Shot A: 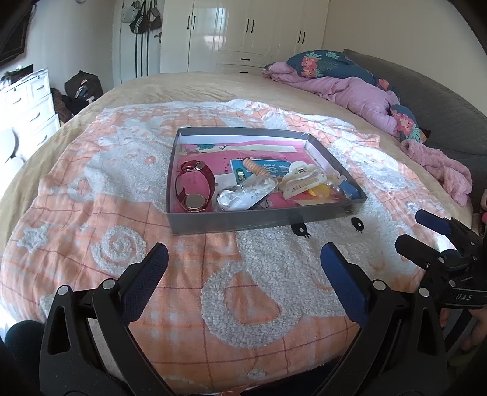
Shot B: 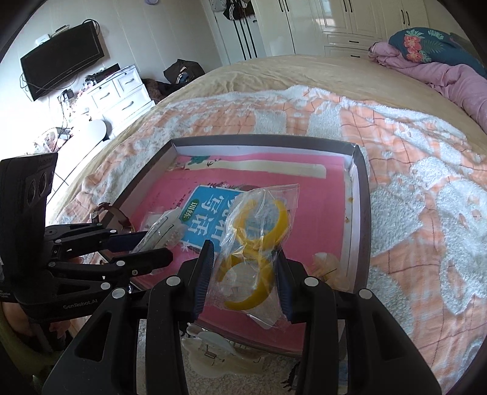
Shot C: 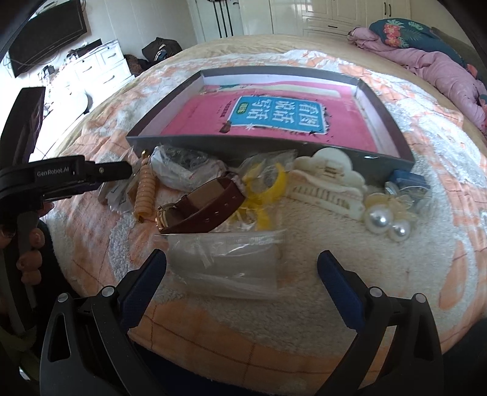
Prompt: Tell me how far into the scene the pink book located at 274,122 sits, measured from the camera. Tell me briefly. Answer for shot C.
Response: 20.9 cm.

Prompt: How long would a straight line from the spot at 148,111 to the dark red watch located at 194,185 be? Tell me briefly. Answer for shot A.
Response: Around 40.9 cm.

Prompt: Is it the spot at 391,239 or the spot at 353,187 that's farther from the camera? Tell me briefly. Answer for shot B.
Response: The spot at 353,187 sits farther back.

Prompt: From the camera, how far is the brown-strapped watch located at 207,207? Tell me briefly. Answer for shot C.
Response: The camera is 10.6 cm from the brown-strapped watch located at 207,207.

